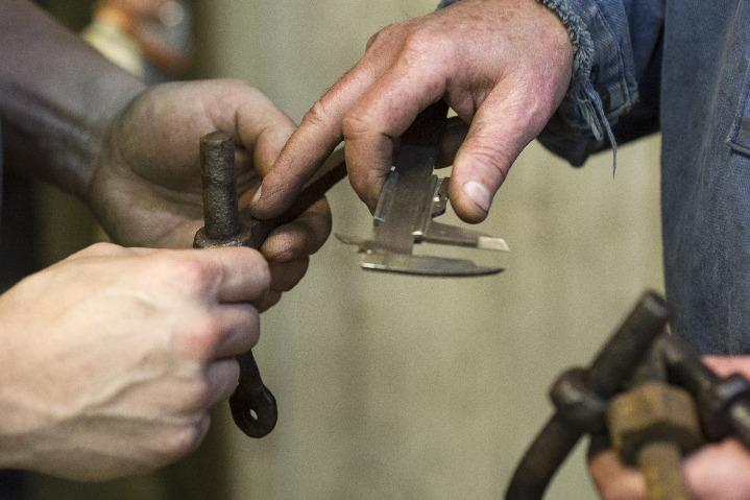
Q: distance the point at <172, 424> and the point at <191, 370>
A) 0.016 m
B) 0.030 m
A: B
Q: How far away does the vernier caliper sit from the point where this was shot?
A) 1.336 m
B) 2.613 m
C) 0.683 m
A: C
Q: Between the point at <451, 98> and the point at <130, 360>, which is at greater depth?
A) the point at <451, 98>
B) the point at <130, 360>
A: A
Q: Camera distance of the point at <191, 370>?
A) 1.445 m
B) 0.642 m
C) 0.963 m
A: B
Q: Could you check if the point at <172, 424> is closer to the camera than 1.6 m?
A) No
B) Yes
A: B
